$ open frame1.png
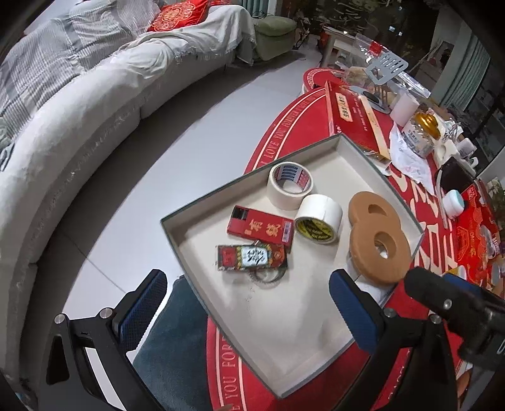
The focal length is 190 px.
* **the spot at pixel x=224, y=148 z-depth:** 85.4 centimeters
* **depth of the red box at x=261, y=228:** 20.3 centimeters
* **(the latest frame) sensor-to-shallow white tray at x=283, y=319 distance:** 17.3 centimeters
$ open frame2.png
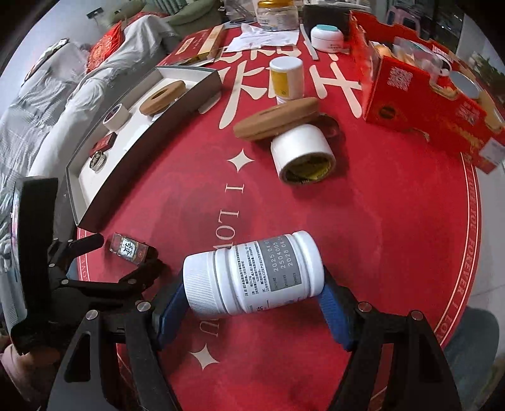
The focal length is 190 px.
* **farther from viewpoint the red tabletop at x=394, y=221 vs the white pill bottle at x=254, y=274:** The red tabletop
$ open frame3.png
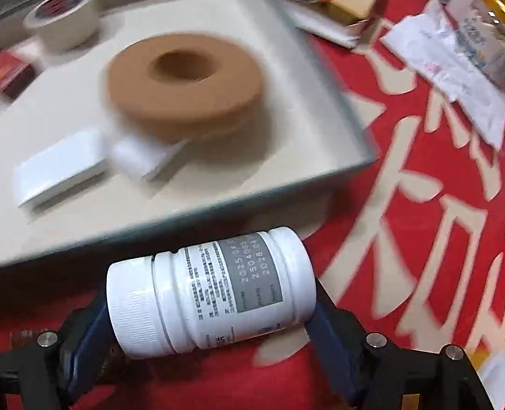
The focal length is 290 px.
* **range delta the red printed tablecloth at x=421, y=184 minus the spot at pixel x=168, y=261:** 7.2 centimeters
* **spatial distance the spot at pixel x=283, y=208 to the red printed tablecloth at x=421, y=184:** 9.6 centimeters
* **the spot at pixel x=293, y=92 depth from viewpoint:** 15.9 centimeters
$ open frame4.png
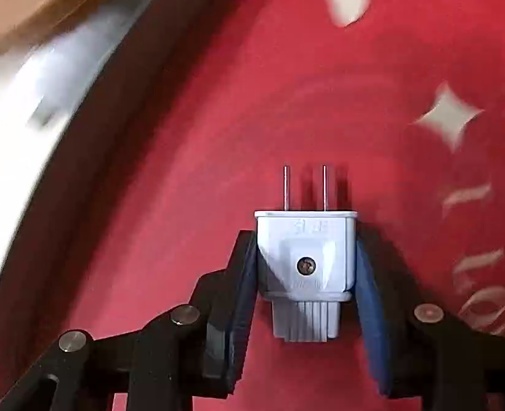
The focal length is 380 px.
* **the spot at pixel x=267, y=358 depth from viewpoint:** 11.8 centimeters
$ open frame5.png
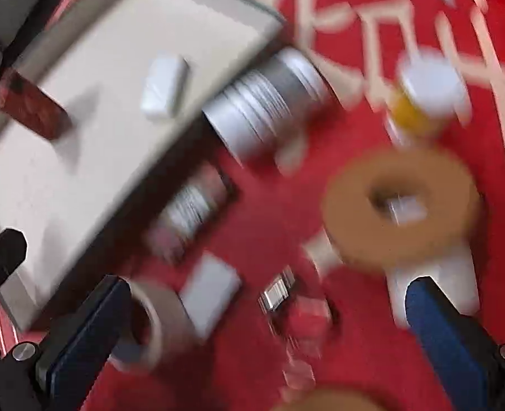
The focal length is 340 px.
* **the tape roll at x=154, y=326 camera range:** 16.9 centimeters
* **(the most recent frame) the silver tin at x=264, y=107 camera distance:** 19.1 centimeters
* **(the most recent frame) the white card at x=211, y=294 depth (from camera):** 19.8 centimeters
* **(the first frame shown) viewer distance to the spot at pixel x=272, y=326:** 17.0 centimeters
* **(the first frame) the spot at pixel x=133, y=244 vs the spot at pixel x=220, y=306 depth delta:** 44.2 centimeters
